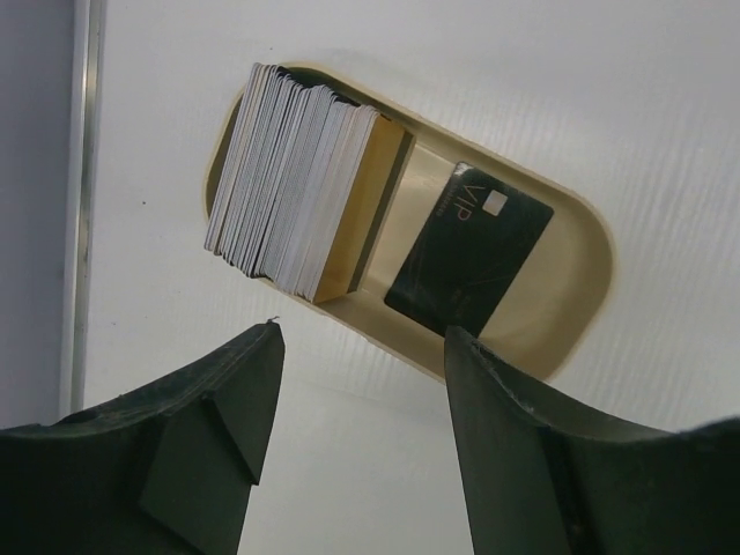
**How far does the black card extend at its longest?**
Approximately 8.5 centimetres.

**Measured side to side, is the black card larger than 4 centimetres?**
Yep.

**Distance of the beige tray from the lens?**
Approximately 22.8 centimetres.

